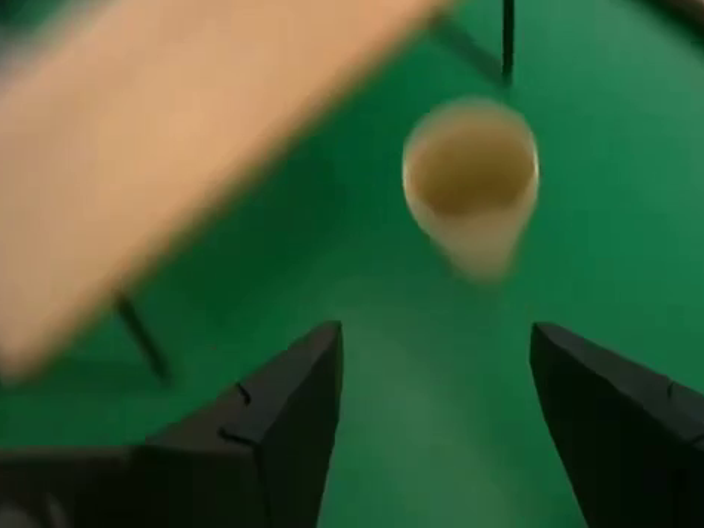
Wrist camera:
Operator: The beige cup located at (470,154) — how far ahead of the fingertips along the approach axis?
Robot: 23.6 centimetres
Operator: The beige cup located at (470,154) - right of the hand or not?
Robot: yes
